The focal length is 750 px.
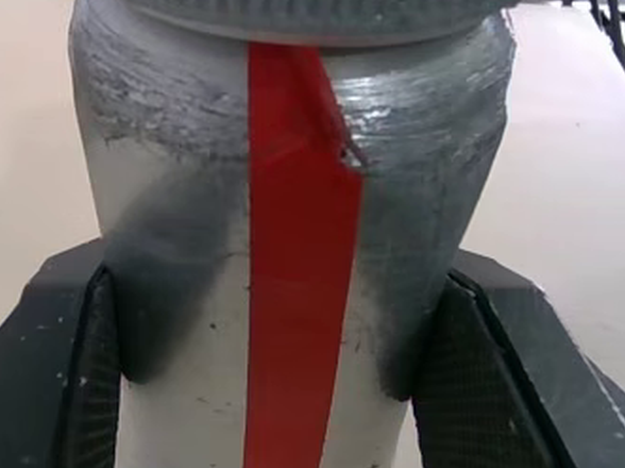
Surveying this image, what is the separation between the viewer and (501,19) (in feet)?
0.235

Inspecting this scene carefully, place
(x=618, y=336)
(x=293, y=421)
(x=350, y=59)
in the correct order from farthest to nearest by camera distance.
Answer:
(x=618, y=336) → (x=293, y=421) → (x=350, y=59)

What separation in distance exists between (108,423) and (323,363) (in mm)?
24

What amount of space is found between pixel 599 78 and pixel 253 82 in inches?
21.08

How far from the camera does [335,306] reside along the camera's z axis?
0.243ft

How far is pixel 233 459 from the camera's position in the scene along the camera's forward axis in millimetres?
89

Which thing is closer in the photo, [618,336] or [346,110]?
[346,110]

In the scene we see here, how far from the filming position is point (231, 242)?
0.226 feet

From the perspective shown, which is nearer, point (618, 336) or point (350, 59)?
point (350, 59)

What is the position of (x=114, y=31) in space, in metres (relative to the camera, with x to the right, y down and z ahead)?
(-0.018, -0.018, 0.065)

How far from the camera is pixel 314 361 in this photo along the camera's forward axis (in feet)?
0.258

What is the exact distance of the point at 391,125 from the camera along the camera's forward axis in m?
0.065

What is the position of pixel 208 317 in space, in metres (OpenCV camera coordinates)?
(-0.011, 0.008, 0.076)

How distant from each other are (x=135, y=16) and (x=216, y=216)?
0.019 meters

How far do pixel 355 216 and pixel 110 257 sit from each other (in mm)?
30

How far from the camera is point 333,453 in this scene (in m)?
0.091

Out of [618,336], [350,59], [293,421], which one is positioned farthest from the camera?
[618,336]

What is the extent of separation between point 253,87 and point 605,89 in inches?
20.53

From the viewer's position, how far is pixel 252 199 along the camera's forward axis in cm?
6.6

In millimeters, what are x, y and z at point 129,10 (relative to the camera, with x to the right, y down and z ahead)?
(-16, -20, 63)

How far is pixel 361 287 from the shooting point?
2.89 inches

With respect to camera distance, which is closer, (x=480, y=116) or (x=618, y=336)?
(x=480, y=116)

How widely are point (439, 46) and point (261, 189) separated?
20 millimetres
